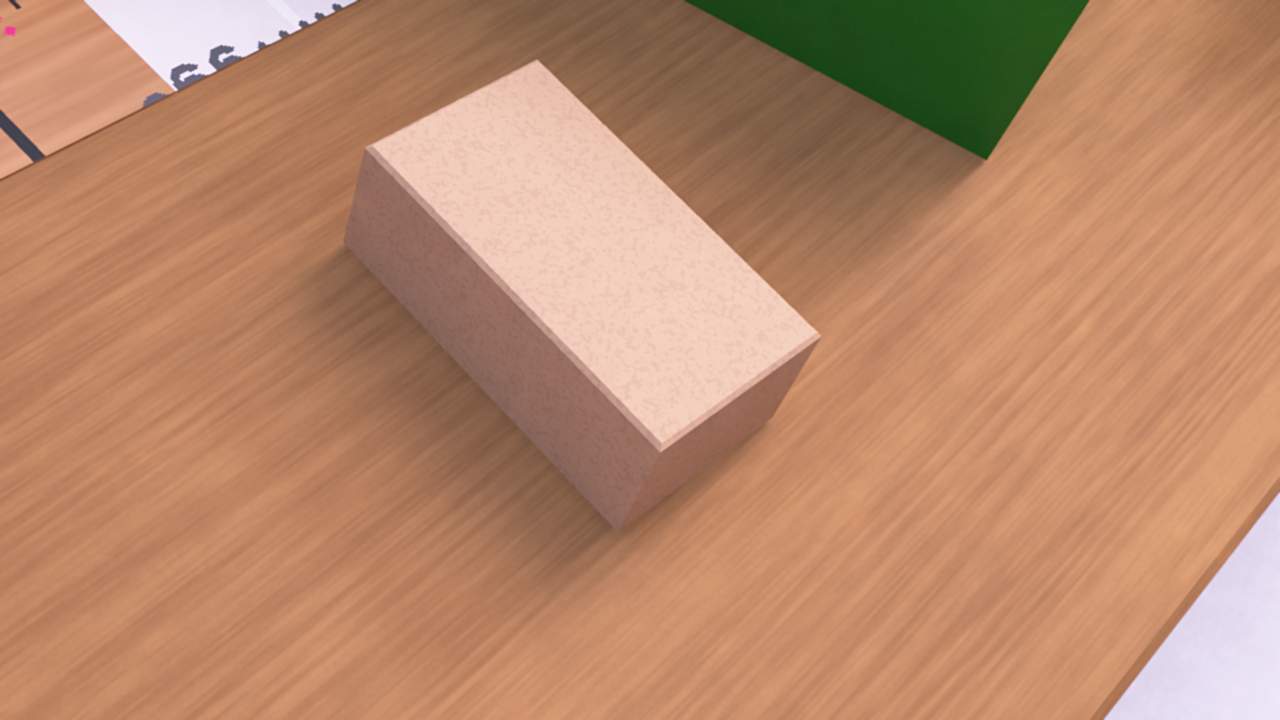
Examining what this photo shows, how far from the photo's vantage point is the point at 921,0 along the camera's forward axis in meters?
0.344

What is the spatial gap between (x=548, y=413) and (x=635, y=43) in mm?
99

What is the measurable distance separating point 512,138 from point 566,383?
4.4cm

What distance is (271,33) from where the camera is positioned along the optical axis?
332 millimetres

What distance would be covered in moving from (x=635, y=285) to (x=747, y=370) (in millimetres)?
22

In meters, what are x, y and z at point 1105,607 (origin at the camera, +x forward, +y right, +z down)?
(0.311, 0.079, 0.042)

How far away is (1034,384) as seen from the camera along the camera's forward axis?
0.335 m

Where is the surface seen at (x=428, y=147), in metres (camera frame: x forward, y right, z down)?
(0.293, -0.034, -0.034)

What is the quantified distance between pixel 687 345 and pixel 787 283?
0.174ft

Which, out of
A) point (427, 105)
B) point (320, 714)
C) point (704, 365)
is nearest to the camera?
point (320, 714)

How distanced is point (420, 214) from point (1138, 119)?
172mm

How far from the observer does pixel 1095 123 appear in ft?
1.251

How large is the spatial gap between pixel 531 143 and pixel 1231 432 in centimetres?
14.3

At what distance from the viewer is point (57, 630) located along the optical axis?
0.258 metres

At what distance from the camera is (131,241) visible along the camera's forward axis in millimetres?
299

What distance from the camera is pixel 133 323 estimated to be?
29.1cm

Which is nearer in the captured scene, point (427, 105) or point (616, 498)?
point (616, 498)

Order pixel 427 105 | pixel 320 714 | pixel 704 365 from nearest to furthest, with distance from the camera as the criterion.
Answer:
pixel 320 714 → pixel 704 365 → pixel 427 105

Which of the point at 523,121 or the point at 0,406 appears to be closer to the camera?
the point at 0,406

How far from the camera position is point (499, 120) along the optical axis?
301 millimetres

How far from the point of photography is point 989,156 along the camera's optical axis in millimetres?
367

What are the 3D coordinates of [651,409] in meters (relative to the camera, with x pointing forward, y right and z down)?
(0.276, 0.002, 0.007)
